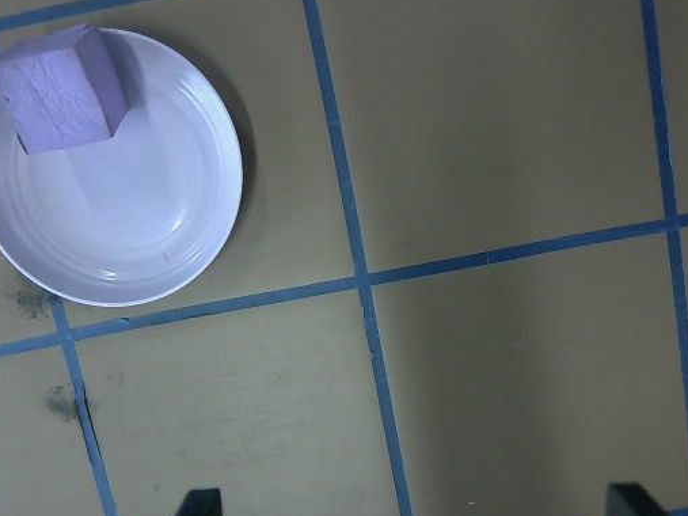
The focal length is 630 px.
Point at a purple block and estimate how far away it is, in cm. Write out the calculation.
Location: (57, 84)
Opposite edges: (41, 37), (79, 145)
Apparent size = √((79 − 41)² + (145 − 37)²) = 114 px
Physical size ≈ 7.3 cm
Distance from the camera = focal length × physical size ÷ apparent size = 630 × 7.3 ÷ 114 = 40.3 cm
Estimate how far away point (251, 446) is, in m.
0.51
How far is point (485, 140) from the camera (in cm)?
47.3
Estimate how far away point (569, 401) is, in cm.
50.1
